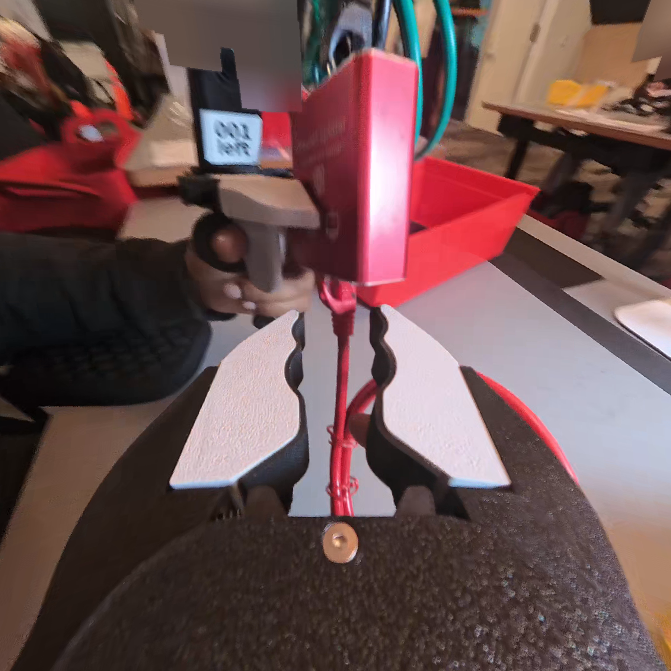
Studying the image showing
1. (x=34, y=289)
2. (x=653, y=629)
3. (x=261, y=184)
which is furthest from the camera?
(x=34, y=289)

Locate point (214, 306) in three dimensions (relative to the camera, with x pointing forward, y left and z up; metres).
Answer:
(0.251, 0.101, 0.025)

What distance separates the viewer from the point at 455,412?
0.08 meters

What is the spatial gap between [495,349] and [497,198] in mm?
267

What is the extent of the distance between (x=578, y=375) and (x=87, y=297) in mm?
479

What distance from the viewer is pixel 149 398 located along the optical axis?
0.28 metres

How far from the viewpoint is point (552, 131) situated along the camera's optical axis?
1.65 m

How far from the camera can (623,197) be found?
5.321 ft

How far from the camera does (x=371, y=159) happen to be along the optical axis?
0.09 metres

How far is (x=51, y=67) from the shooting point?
281.1 centimetres

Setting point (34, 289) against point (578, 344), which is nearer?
point (34, 289)

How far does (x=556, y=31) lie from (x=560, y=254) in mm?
5257

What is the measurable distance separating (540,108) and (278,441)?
2.42 m

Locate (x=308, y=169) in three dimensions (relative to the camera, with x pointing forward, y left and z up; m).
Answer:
(0.116, 0.010, 0.065)

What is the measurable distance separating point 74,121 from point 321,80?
1.15 m

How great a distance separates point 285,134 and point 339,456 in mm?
814

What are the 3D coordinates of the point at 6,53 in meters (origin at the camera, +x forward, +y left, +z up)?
(2.644, 2.871, 2.477)

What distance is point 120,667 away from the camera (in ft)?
0.13

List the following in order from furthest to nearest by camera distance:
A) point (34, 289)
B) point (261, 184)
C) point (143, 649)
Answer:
point (34, 289), point (261, 184), point (143, 649)

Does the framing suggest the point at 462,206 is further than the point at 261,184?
Yes

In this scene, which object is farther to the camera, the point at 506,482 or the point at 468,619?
the point at 506,482

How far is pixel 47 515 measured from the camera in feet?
0.71

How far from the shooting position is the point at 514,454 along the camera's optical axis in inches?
2.64
